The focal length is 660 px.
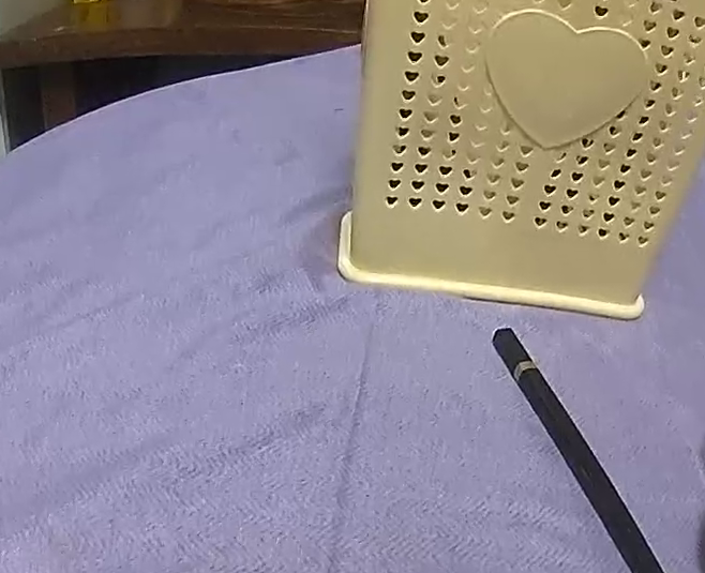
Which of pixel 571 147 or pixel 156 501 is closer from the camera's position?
pixel 156 501

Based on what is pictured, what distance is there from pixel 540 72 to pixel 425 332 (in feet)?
0.334

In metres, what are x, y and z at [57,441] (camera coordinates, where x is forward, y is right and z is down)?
(0.179, -0.089, 0.042)

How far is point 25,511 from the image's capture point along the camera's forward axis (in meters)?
0.157

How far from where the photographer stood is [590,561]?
16.0 cm

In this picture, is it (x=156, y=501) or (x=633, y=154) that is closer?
(x=156, y=501)

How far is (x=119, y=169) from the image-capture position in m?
0.338

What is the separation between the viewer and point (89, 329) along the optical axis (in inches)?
8.80

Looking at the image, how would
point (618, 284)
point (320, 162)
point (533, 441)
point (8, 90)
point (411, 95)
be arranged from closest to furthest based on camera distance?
point (533, 441) → point (411, 95) → point (618, 284) → point (320, 162) → point (8, 90)

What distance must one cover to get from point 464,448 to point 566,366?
6.3cm

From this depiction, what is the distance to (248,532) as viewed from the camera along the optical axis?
0.159m

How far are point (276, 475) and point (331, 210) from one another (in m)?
0.159

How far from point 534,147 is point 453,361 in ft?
0.269

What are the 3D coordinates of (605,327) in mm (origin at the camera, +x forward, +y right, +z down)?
(256, 103, 14)

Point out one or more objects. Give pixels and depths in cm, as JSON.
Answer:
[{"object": "cream plastic utensil holder", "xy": [548, 89], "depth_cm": 21.1}, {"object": "round worktop", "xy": [130, 411], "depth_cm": 19.2}]

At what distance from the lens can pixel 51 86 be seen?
2.540 feet

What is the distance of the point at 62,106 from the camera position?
31.17 inches

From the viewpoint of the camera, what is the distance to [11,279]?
248mm
